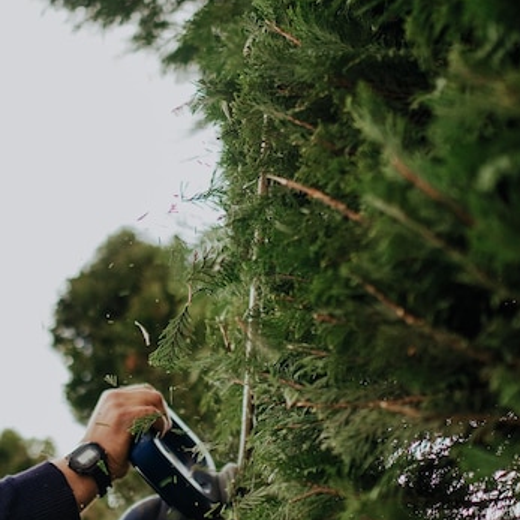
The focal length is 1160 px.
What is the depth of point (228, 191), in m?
1.127
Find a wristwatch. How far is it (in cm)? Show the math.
Pixel: (92, 465)
Edge pixels: (78, 447), (108, 489)
Size in the image = √((108 - 78)² + (489 - 447)²) = 52 px
Physical size ≈ 5.5 cm
Distance from the camera = focal length · physical size / size in the image = 1160 · 5.5 / 52 = 122.7 cm
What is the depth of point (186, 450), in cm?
126.4
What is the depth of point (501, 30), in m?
0.819
